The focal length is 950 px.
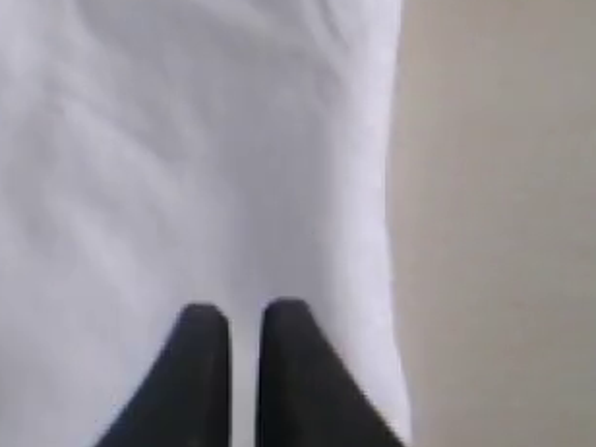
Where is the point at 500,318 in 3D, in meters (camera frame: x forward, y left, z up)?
(0.161, -0.033, -0.015)

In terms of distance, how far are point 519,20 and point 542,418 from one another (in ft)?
0.211

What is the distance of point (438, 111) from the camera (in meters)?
0.163

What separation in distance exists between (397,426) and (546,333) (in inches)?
1.12

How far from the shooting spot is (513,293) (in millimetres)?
160

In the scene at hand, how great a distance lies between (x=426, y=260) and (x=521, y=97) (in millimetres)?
31

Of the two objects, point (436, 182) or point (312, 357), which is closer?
point (312, 357)

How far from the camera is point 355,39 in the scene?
6.47 inches

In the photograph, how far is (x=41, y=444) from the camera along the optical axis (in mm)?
172

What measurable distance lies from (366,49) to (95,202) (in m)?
0.056

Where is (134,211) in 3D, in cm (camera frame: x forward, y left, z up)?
(17.1, 2.9, 0.2)

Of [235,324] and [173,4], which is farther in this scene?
[173,4]

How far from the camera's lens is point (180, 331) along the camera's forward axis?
0.350ft

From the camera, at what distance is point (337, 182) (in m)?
0.165

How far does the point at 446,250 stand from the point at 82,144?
0.068 metres

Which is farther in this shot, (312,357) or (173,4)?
(173,4)

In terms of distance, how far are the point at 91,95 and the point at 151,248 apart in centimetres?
3.0

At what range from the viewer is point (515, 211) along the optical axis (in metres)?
0.160

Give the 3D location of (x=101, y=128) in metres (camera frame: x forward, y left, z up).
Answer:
(0.172, 0.036, 0.017)

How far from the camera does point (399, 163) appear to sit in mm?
165

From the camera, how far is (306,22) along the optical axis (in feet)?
0.545
